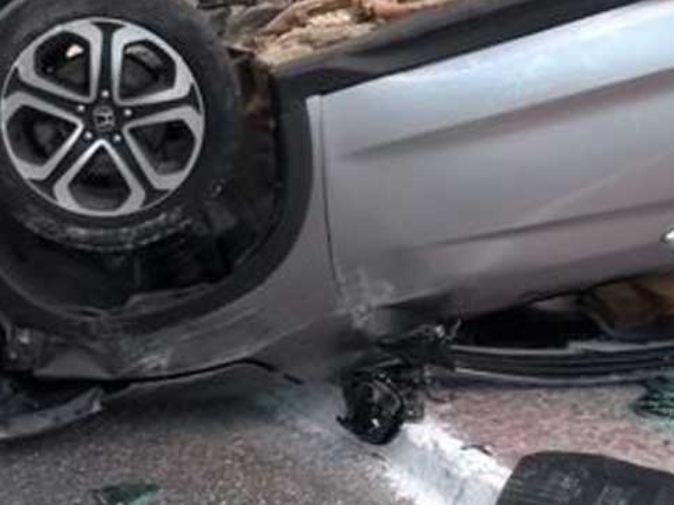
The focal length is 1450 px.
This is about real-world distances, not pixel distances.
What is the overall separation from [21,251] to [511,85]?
1292 mm

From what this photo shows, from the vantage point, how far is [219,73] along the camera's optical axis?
137 inches

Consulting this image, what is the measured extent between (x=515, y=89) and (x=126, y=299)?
3.70ft

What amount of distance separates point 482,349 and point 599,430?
0.40 metres

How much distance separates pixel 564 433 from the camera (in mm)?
3860

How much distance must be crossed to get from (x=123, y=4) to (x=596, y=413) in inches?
67.4

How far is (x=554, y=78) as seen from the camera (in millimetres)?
3528

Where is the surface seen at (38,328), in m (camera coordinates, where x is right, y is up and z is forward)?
(-0.74, -0.19, 3.62)

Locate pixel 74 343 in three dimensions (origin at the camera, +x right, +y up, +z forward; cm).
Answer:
(-65, -23, 365)

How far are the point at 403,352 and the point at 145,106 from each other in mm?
950

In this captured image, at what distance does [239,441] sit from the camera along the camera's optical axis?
394cm

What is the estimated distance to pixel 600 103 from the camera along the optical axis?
3558mm

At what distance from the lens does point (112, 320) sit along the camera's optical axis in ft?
12.0

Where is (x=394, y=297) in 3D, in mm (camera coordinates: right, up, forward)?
(146, -116, 3683)

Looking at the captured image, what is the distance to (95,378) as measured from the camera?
12.2 feet

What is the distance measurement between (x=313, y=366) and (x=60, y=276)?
0.69 metres

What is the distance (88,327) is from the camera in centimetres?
364

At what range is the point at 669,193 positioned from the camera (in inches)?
144
